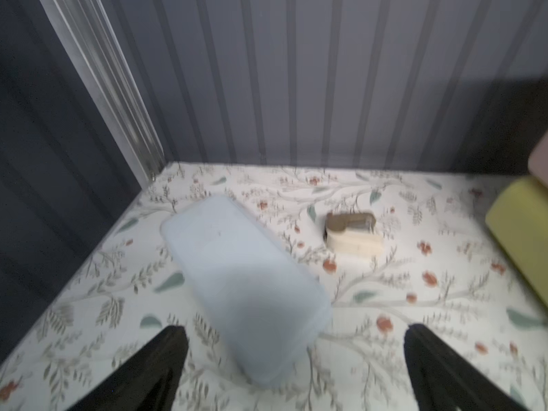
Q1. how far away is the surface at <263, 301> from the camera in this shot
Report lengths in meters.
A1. That's 0.203 meters.

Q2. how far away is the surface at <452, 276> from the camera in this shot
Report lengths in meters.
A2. That's 0.232 meters.

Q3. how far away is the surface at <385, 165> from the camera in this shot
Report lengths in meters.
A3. That's 0.400 meters.

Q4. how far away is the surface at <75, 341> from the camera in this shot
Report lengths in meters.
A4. That's 0.223 meters.

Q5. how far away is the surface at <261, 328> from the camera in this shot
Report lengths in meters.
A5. That's 0.189 meters.

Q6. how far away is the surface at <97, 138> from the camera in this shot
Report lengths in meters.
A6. That's 0.357 meters.

